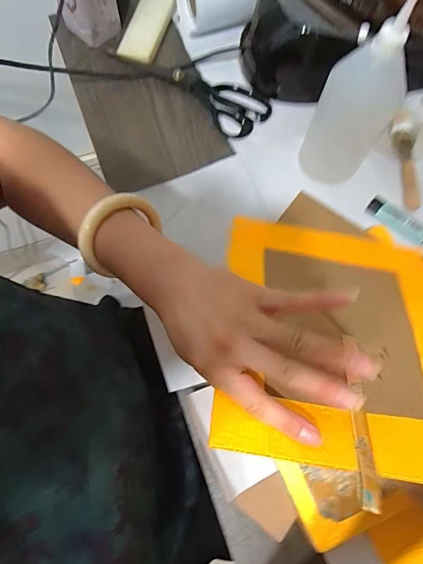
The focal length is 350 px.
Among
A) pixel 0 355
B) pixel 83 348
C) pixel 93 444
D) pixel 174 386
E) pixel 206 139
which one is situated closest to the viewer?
pixel 0 355

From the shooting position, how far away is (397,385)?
0.273m

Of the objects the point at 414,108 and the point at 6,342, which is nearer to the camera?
the point at 6,342

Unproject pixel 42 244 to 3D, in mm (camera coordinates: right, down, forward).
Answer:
(-519, -111, 1069)

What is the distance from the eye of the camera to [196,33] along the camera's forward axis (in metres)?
0.520

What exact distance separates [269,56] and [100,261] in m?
0.371

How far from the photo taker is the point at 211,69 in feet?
1.687

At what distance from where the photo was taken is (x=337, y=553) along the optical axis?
12.95 inches

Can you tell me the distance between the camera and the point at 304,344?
0.769 feet

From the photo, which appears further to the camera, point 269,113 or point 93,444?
point 269,113

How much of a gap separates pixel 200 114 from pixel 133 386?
36.6cm

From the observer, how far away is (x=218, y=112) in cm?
48.2

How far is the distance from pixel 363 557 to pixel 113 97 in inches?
24.00

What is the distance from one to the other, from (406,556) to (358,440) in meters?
0.198

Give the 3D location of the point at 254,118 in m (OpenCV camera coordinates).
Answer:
(0.055, -0.219, 0.486)

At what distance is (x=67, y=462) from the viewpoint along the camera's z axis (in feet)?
0.723

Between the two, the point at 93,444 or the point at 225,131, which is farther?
the point at 225,131

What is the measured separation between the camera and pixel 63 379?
24.2cm

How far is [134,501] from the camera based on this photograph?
25.3 centimetres

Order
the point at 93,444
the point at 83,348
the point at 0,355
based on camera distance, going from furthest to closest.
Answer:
the point at 83,348, the point at 93,444, the point at 0,355

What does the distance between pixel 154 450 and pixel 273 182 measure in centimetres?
35.3

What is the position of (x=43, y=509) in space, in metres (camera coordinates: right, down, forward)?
(-0.098, 0.133, 0.197)

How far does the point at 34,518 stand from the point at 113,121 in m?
0.452
